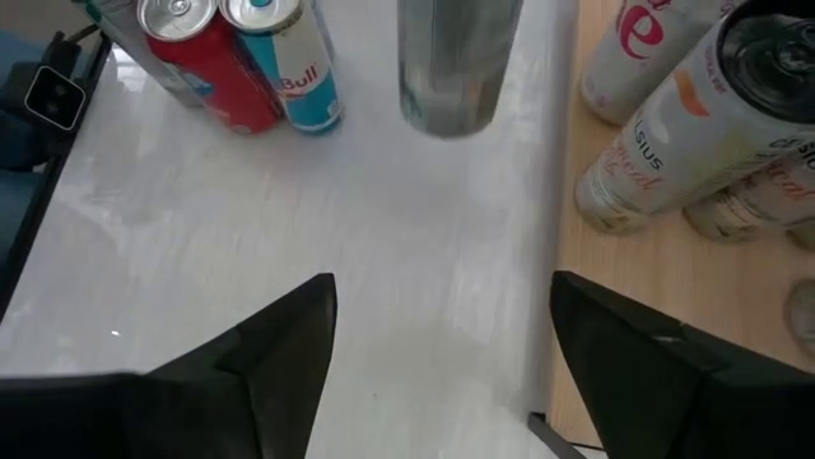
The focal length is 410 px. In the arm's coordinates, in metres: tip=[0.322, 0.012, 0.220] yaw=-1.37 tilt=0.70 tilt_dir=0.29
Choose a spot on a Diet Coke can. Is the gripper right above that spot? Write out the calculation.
Diet Coke can: pixel (657, 29)
Going straight down, the gripper lands at: (438, 348)
Gap right in the picture: about 0.121 m
Gap up in the picture: about 0.157 m
Picture right, in the arm's axes = (cos(yaw), sin(yaw)) = (cos(-1.37), sin(-1.37)) = (0.199, -0.980)
Picture up, in the arm's axes = (-sin(yaw), cos(yaw)) = (0.980, 0.199)
Move = gap right * picture right + gap up * picture up = 0.121 * (0.199, -0.980) + 0.157 * (0.980, 0.199) = (0.178, -0.087) m
New position = tip + move = (0.322, 0.012) + (0.178, -0.087) = (0.500, -0.075) m
Length of the move = sqrt(0.178^2 + (-0.087)^2) = 0.198 m
Lined up (within 0.02 m)? 0.198 >= 0.02, so no
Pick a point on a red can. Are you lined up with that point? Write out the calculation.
Red can: pixel (194, 42)
Going straight down, the gripper lands at: (438, 348)
Gap right in the picture: about -0.153 m
Gap up in the picture: about 0.180 m
Picture right, in the arm's axes = (cos(yaw), sin(yaw)) = (cos(-1.37), sin(-1.37)) = (0.199, -0.980)
Picture up, in the arm's axes = (-sin(yaw), cos(yaw)) = (0.980, 0.199)
Move = gap right * picture right + gap up * picture up = -0.153 * (0.199, -0.980) + 0.180 * (0.980, 0.199) = (0.146, 0.186) m
New position = tip + move = (0.322, 0.012) + (0.146, 0.186) = (0.468, 0.198) m
Length of the move = sqrt(0.146^2 + 0.186^2) = 0.236 m
Lined up (within 0.02 m)? 0.236 >= 0.02, so no
